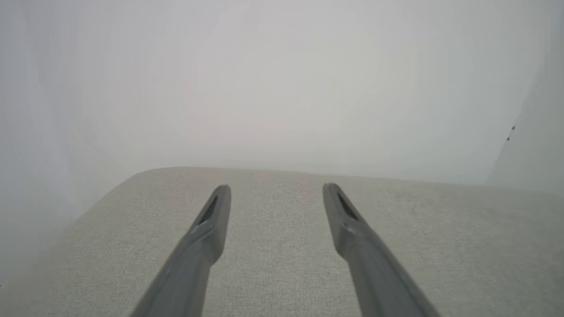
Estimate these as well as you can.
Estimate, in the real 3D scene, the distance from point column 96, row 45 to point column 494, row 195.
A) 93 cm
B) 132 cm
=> A)
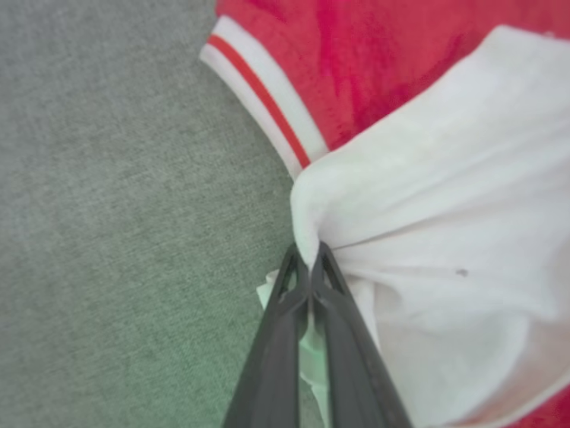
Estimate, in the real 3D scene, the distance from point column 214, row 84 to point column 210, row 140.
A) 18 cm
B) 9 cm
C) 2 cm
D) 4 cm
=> C)
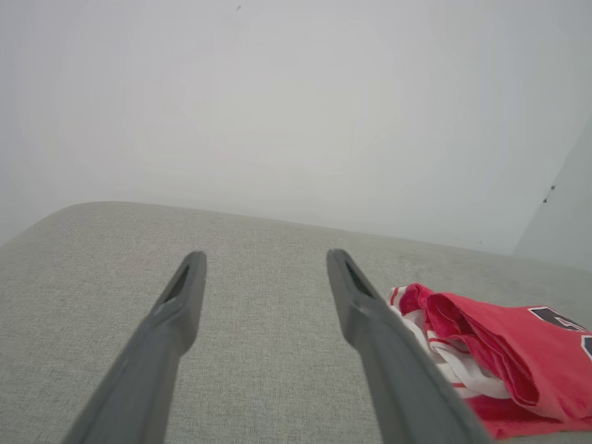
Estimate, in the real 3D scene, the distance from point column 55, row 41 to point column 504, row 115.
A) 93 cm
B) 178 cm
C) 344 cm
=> A)
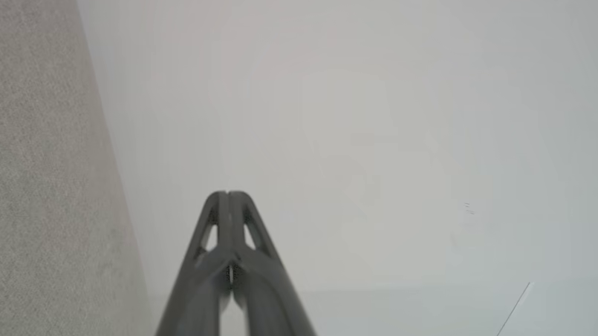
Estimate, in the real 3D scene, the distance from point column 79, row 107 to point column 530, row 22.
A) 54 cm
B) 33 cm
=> A)
